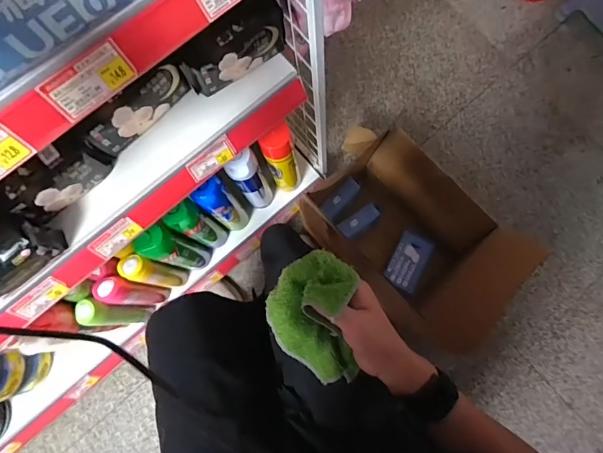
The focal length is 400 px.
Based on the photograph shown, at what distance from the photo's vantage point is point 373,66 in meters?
1.170

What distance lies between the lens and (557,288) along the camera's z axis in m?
1.015

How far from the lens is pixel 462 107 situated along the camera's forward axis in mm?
1124

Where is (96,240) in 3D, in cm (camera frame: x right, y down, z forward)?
(-29.0, 2.0, 59.6)

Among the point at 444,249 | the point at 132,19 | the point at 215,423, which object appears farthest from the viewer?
the point at 444,249

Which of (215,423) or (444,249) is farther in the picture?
(444,249)

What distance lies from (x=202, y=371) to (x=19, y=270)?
263mm

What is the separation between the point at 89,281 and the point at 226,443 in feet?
1.368

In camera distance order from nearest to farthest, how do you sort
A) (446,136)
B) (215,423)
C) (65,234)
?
1. (215,423)
2. (65,234)
3. (446,136)

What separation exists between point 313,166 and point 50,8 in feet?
2.421

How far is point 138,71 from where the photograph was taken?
0.377 m

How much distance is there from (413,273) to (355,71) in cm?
60.6

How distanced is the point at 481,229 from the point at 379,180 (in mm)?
281

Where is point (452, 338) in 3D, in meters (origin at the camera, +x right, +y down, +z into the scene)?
(0.396, 0.292, 1.029)

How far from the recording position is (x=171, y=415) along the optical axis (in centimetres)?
55.0

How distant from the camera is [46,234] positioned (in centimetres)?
58.1

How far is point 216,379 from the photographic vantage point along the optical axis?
556mm

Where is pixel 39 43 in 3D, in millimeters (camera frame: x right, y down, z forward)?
(-199, -140, 323)

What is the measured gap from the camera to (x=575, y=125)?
3.481 feet

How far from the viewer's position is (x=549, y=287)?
1.019m

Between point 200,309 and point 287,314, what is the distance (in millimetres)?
223

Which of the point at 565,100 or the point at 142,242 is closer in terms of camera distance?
the point at 142,242

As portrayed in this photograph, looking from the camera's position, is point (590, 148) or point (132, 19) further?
point (590, 148)
